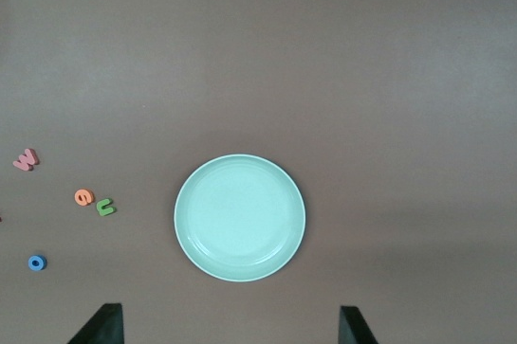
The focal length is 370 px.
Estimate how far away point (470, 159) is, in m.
0.56
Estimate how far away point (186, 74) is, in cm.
55.0
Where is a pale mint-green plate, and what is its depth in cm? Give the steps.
Pixel: (240, 219)
Endpoints: (175, 217), (304, 217)
Size in the image = 304 - 175 = 129 px
Physical size ≈ 19.7 cm
Distance = focal length × physical size / size in the image = 370 × 19.7 / 129 = 56.5 cm
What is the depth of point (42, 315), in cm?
61.2
